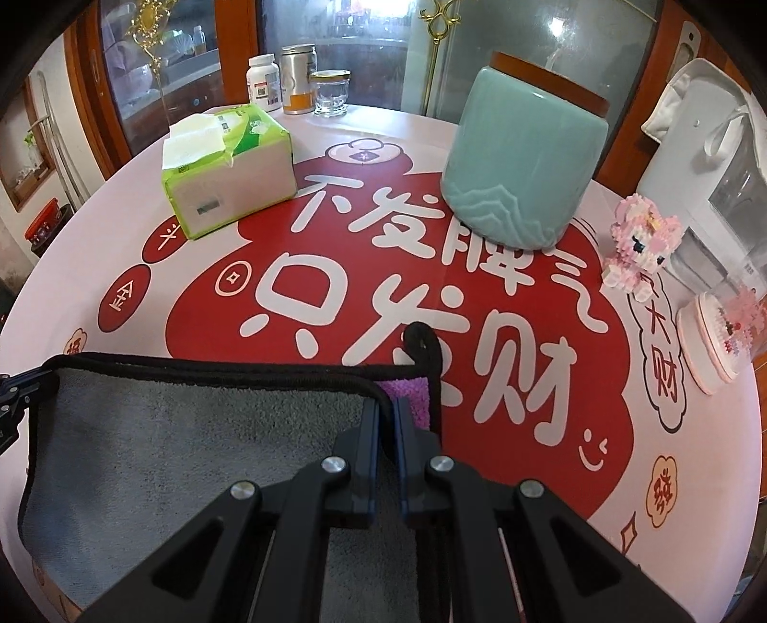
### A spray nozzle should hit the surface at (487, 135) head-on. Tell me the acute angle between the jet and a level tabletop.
5 deg.

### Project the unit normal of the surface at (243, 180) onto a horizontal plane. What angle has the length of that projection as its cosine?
1 deg.

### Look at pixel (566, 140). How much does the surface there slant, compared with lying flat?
85 deg.

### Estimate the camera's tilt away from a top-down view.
33 deg.

